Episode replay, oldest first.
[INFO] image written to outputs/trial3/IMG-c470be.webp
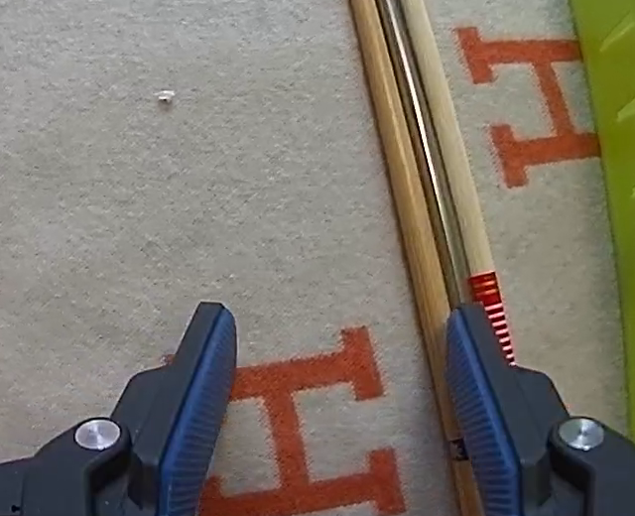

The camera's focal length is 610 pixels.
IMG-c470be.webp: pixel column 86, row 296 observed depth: 12.9 cm
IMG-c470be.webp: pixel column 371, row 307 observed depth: 13.7 cm
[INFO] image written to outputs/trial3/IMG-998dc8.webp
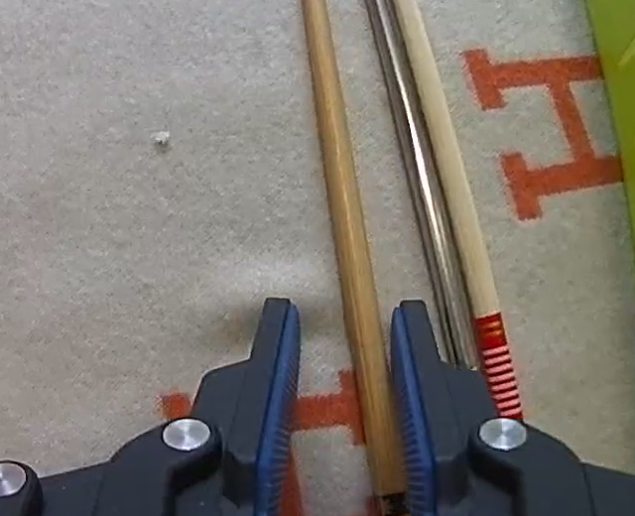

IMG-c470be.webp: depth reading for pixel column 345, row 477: 13.1 cm
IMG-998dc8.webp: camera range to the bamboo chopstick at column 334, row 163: 13.6 cm
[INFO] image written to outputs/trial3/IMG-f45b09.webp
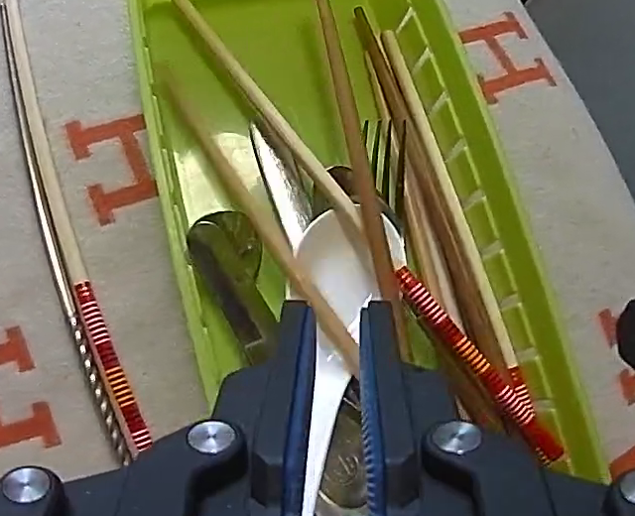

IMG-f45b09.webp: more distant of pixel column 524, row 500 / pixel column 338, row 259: Pixel column 338, row 259
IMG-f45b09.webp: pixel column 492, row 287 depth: 22.2 cm
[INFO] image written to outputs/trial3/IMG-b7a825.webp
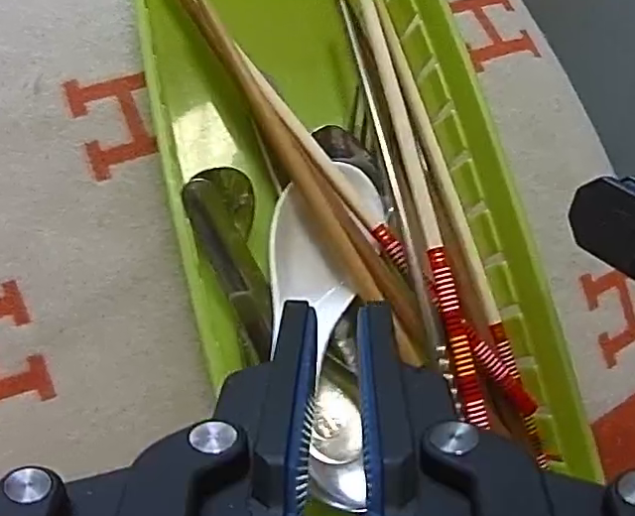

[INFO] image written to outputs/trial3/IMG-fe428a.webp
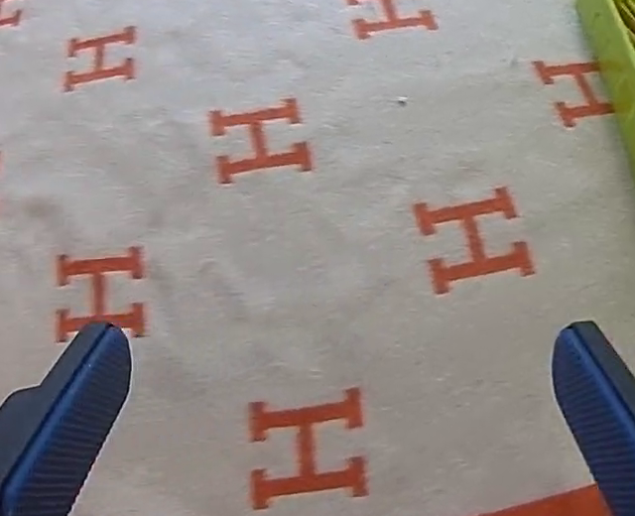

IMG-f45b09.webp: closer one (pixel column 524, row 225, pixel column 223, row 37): Pixel column 524, row 225
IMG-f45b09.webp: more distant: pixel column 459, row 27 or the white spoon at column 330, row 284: Pixel column 459, row 27
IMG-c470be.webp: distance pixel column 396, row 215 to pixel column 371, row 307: 2.2 cm
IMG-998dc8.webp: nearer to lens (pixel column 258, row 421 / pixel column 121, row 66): Pixel column 258, row 421
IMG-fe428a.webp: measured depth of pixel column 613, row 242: 26.0 cm
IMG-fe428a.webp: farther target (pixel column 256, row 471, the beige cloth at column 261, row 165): The beige cloth at column 261, row 165
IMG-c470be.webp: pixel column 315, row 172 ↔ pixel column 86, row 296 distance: 5.9 cm
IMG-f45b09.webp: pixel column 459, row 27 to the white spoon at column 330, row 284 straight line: 14.6 cm
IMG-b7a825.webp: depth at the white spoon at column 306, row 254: 21.7 cm
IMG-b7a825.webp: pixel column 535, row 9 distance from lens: 70.7 cm
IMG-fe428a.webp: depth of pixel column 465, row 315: 25.5 cm
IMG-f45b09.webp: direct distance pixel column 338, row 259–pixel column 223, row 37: 10.8 cm
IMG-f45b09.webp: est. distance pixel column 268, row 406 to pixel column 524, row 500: 4.1 cm
